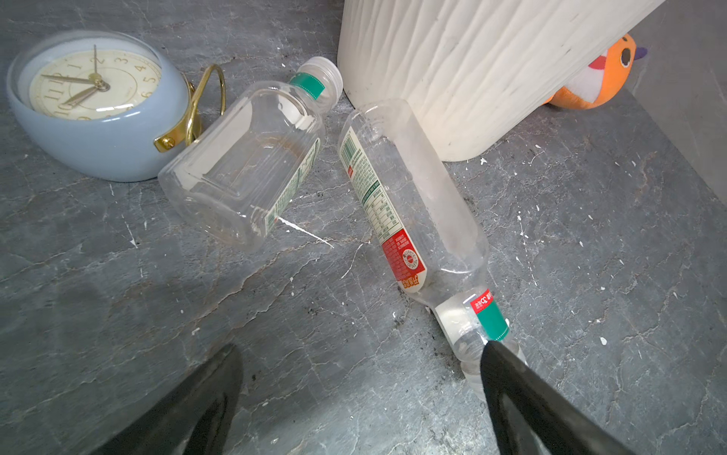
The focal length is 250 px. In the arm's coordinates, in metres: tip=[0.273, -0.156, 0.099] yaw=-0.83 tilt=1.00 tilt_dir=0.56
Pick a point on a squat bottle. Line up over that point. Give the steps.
Squat bottle: at (244, 165)
Spot straight below the gripper: (324, 365)
Error right in the picture ≈ -0.062 m
Error up in the picture ≈ 0.098 m
Picture right, in the arm's axes = (cos(yaw), sin(yaw)) = (cos(-0.83), sin(-0.83)) = (0.675, -0.738)
Picture up, in the arm's axes = (-sin(yaw), cos(yaw)) = (0.738, 0.675)
Move = error right · picture right + error up · picture up = -0.062 · (0.675, -0.738) + 0.098 · (0.738, 0.675) = (0.030, 0.112) m
Goal = tip + move = (0.273, -0.156) + (0.030, 0.112) = (0.303, -0.044) m
Length of the move = √(0.030² + 0.112²) = 0.116 m
Lined up already (within 0.02 m)? 0.116 ≥ 0.02, so no
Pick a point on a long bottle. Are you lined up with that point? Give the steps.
Long bottle: at (412, 205)
Spot straight below the gripper: (324, 365)
Error right in the picture ≈ 0.044 m
Error up in the picture ≈ 0.087 m
Picture right, in the arm's axes = (cos(yaw), sin(yaw)) = (cos(-0.83), sin(-0.83)) = (0.675, -0.738)
Picture up, in the arm's axes = (-sin(yaw), cos(yaw)) = (0.738, 0.675)
Move = error right · picture right + error up · picture up = 0.044 · (0.675, -0.738) + 0.087 · (0.738, 0.675) = (0.094, 0.026) m
Goal = tip + move = (0.273, -0.156) + (0.094, 0.026) = (0.367, -0.130) m
Length of the move = √(0.094² + 0.026²) = 0.098 m
Lined up (within 0.02 m)? 0.098 ≥ 0.02, so no
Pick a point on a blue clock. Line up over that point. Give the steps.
Blue clock: at (94, 107)
Spot straight below the gripper: (324, 365)
Error right in the picture ≈ -0.151 m
Error up in the picture ≈ 0.124 m
Picture right, in the arm's axes = (cos(yaw), sin(yaw)) = (cos(-0.83), sin(-0.83)) = (0.675, -0.738)
Picture up, in the arm's axes = (-sin(yaw), cos(yaw)) = (0.738, 0.675)
Move = error right · picture right + error up · picture up = -0.151 · (0.675, -0.738) + 0.124 · (0.738, 0.675) = (-0.010, 0.195) m
Goal = tip + move = (0.273, -0.156) + (-0.010, 0.195) = (0.263, 0.039) m
Length of the move = √((-0.010)² + 0.195²) = 0.195 m
Lined up already (within 0.02 m)? 0.195 ≥ 0.02, so no
